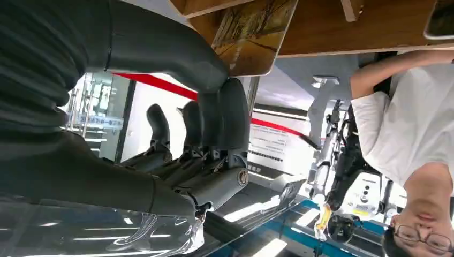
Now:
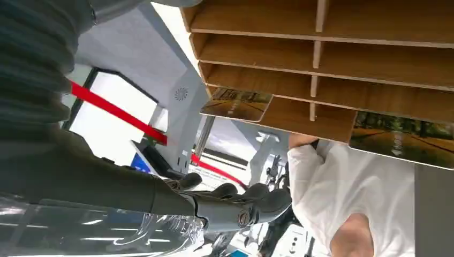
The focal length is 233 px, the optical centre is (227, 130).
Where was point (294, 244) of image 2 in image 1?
[366, 192]
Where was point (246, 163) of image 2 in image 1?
[305, 113]
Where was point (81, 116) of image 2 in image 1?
[138, 94]
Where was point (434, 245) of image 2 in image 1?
out of view
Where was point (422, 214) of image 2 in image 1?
out of view
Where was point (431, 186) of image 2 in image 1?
out of view
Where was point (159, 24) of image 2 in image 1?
out of view
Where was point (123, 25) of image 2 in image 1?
out of view
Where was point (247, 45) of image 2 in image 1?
out of view
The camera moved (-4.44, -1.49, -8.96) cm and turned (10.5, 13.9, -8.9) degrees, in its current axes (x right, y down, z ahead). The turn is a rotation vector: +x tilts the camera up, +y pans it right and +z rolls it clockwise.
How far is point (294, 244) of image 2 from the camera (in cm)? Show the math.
Match in image 1: (366, 192)
Lens distortion: small
Without the rotation = (366, 192) rotated by (-10.5, -13.9, 8.9) degrees = (291, 248)
Parallax in y = 248 - 244 = 4 px, too small to triangulate
Estimated depth ≈ 184.8 cm
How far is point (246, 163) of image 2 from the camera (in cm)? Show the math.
Match in image 1: (305, 113)
Lens distortion: small
Without the rotation = (305, 113) rotated by (-10.5, -13.9, 8.9) degrees = (245, 163)
Parallax in x = 245 - 246 = -1 px, too small to triangulate
Estimated depth ≈ 764.9 cm
